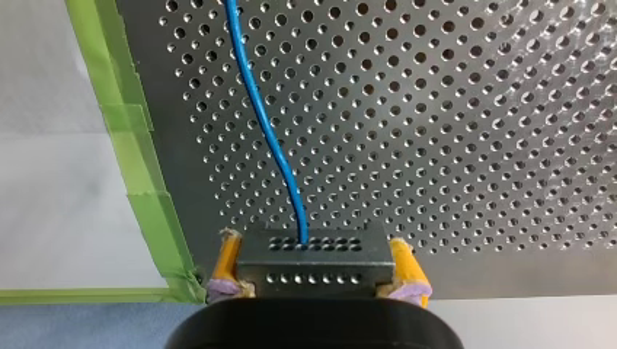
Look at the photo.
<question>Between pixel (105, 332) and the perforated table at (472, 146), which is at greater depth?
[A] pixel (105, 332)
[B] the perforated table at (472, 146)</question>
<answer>A</answer>
